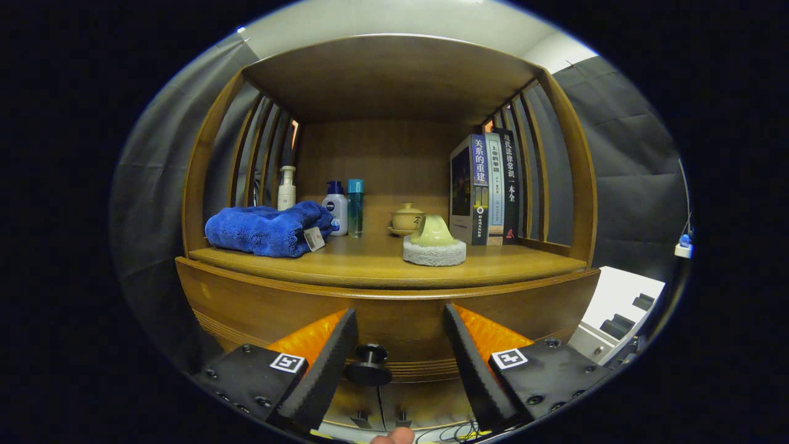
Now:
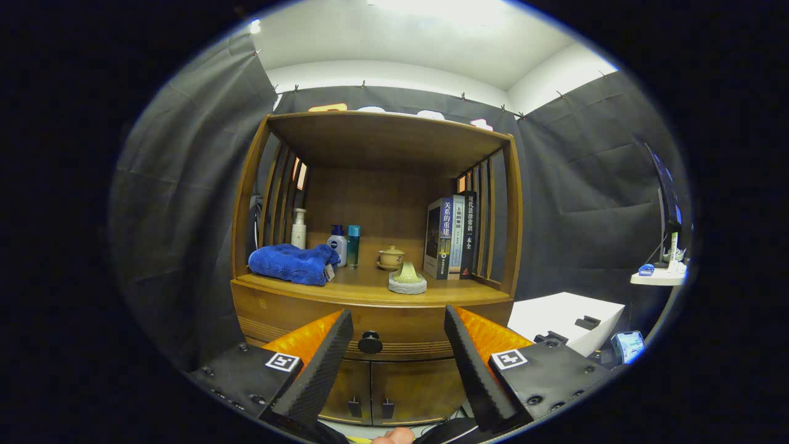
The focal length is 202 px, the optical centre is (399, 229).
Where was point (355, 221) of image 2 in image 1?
[358, 177]
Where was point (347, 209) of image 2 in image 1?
[348, 166]
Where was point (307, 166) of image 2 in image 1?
[299, 123]
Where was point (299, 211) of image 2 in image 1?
[286, 169]
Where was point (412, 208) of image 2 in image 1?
[429, 159]
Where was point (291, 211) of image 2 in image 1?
[277, 171]
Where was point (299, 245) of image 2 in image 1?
[283, 209]
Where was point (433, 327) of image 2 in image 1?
hidden
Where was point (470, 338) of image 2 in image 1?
on the gripper
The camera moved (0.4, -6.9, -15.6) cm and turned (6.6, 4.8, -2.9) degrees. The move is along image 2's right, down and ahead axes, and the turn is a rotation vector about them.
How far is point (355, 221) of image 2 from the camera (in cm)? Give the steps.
Same point in image 1: (358, 177)
Lens distortion: too large to triangulate
Estimated depth: about 69.2 cm
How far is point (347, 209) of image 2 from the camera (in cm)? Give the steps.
Same point in image 1: (348, 166)
Lens distortion: too large to triangulate
Estimated depth: about 69.0 cm
